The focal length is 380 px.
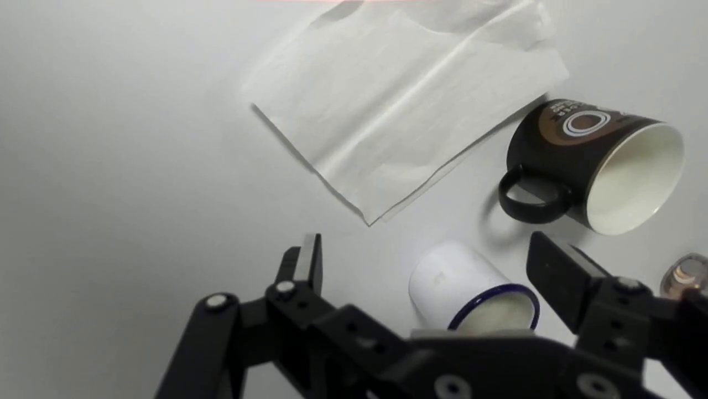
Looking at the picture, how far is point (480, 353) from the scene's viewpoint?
0.084 m

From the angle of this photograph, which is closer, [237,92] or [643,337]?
[643,337]

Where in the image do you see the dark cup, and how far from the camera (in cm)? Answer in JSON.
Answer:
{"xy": [578, 155], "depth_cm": 27.9}

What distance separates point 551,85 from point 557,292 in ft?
0.724

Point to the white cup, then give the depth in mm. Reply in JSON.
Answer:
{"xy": [454, 280], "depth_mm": 328}

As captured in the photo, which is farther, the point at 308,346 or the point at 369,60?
the point at 369,60

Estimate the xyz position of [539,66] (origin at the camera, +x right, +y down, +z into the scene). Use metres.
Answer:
(0.149, -0.103, 0.295)

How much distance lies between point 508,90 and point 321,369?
0.280m

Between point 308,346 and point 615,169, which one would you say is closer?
point 308,346

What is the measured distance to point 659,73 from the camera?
0.367 metres

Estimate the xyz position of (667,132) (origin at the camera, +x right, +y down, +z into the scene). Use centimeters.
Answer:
(23.2, -4.8, 27.5)

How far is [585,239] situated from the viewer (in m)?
0.437

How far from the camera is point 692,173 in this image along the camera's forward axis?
1.476 ft

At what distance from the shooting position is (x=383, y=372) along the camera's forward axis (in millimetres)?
75

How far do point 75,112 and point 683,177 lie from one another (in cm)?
60.4

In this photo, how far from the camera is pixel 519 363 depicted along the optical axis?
0.266 feet

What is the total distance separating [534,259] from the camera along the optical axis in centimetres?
15.7

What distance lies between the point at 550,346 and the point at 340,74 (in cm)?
22.0

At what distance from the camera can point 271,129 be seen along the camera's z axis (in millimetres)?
272
